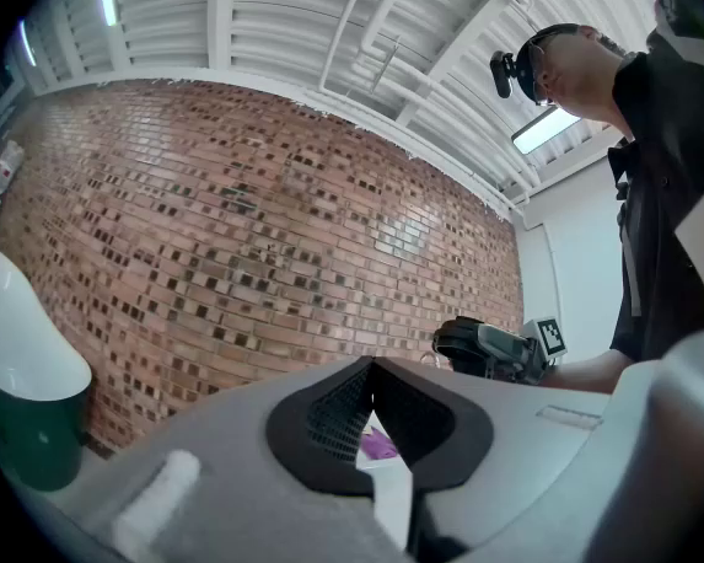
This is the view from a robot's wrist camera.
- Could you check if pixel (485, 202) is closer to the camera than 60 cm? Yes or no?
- no
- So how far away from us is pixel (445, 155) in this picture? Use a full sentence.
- Judging by eye, pixel (445, 155) is 119.7 cm from the camera.
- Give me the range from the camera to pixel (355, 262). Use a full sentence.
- Measured from the camera, pixel (355, 262) is 92.9 cm away.
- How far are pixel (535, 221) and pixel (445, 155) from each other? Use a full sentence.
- A string stretched from pixel (535, 221) to pixel (445, 155) would measure 126.3 cm.
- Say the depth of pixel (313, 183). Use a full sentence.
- Seen from the camera, pixel (313, 183) lies at a depth of 92.4 cm.
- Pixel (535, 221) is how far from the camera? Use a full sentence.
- In camera coordinates, pixel (535, 221) has a depth of 137.6 cm.
